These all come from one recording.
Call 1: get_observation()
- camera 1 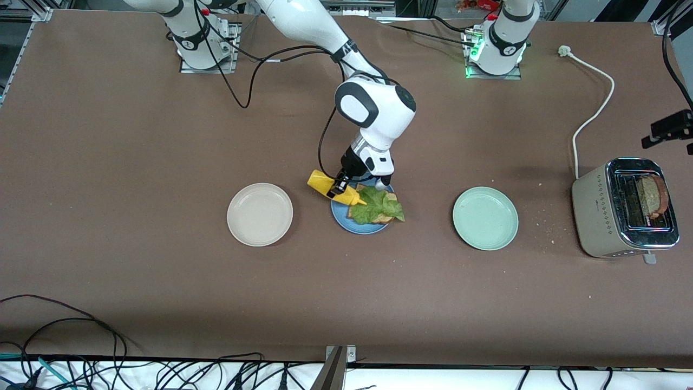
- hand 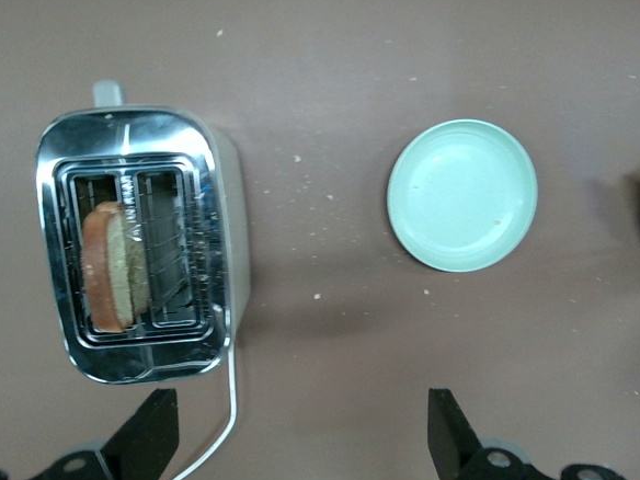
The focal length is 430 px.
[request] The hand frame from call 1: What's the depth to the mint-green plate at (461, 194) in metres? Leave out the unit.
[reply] 0.563
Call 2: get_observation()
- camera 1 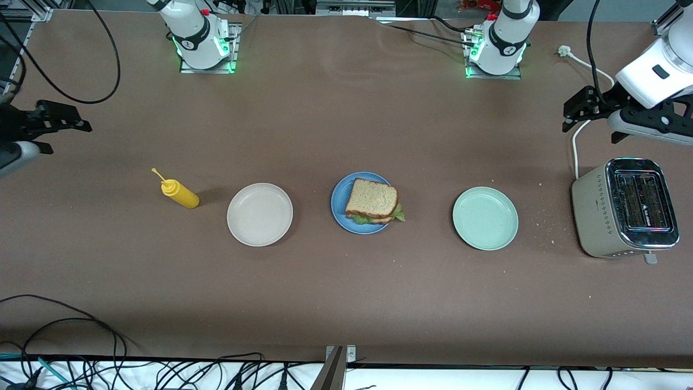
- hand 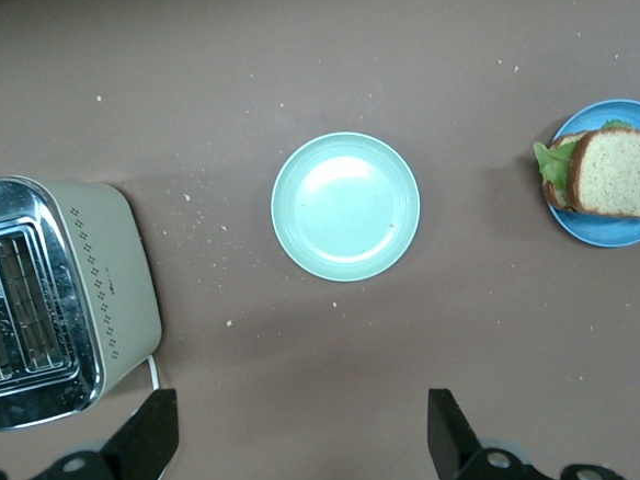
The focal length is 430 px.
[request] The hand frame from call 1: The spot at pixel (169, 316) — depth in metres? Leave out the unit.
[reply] 0.385
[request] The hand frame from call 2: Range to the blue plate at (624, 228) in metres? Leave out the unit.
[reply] 0.574
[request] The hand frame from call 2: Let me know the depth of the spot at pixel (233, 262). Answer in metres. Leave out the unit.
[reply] 0.598
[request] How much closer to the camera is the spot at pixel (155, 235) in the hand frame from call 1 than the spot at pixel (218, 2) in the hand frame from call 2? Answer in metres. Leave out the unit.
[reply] 0.182
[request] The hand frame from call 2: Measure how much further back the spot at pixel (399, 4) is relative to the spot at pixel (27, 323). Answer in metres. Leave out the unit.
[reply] 0.132
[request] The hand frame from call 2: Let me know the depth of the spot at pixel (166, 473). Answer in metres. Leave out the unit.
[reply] 0.629
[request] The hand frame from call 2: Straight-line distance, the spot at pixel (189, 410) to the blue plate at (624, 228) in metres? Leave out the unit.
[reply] 0.668
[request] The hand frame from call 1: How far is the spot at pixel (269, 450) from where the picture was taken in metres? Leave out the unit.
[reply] 0.610
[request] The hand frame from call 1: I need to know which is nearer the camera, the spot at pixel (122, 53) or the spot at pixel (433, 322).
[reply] spot at pixel (122, 53)
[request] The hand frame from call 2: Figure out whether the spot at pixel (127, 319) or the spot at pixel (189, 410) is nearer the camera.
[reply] spot at pixel (127, 319)
